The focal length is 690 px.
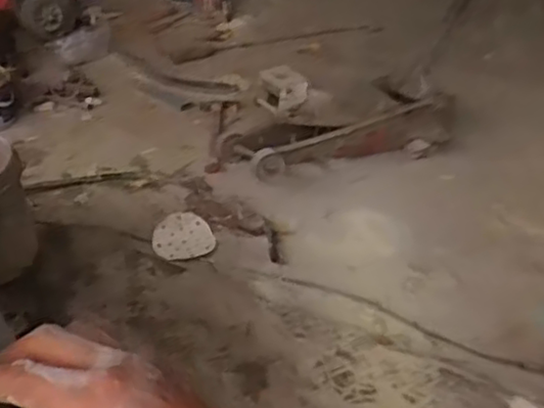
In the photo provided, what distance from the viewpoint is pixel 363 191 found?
5.601 ft

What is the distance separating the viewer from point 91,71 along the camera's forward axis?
2.472m

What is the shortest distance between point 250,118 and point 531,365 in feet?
3.734

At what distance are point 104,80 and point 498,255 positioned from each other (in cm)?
147.8

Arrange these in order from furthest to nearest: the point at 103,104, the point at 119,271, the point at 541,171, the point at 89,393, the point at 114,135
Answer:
the point at 103,104 > the point at 114,135 > the point at 541,171 > the point at 119,271 > the point at 89,393

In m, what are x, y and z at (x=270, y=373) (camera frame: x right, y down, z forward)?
(-0.004, 0.298, 1.208)

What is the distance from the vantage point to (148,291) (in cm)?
143.2

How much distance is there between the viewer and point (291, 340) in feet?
4.187

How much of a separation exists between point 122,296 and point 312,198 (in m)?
0.576

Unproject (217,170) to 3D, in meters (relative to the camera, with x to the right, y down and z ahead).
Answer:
(-0.149, -0.090, 1.860)

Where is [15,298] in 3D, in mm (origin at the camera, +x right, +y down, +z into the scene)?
(-538, 197, 1392)

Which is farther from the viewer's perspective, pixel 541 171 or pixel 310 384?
pixel 541 171

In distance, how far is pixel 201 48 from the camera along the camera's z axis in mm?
2654

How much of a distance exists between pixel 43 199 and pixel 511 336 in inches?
44.06

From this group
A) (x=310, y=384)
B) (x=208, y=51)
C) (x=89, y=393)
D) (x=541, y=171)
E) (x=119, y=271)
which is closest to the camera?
(x=89, y=393)

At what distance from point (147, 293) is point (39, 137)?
2.799ft

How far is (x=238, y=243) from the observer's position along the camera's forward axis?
1570 mm

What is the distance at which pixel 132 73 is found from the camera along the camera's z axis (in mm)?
2416

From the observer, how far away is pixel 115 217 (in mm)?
1662

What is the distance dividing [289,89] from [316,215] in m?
0.315

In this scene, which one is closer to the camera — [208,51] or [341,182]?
[341,182]

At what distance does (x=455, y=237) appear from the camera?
5.062 ft
